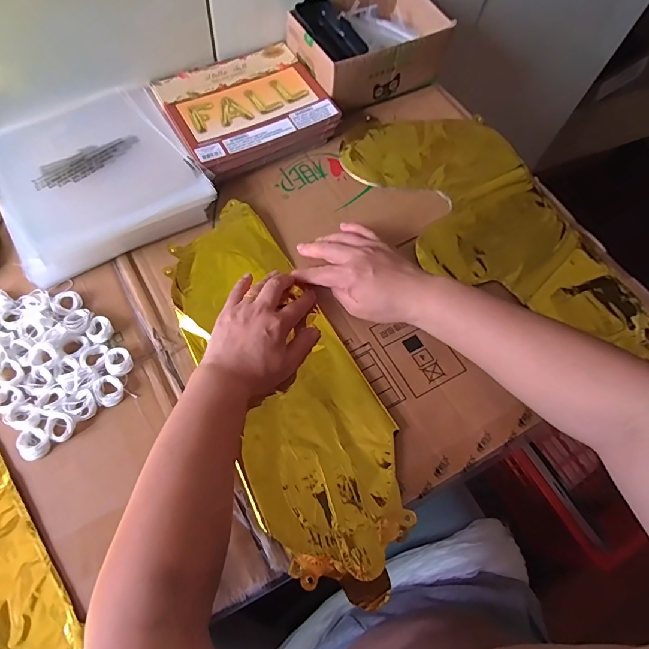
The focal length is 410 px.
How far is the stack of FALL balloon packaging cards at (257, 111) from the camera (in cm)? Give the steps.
Edge pixels: (177, 136), (317, 82)
Physical size: about 19.5 cm
Size in the image = sqrt((317 - 177)^2 + (136 - 82)^2) = 150 px
Depth = focal length * physical size / size in the image = 410 * 19.5 / 150 = 53.3 cm
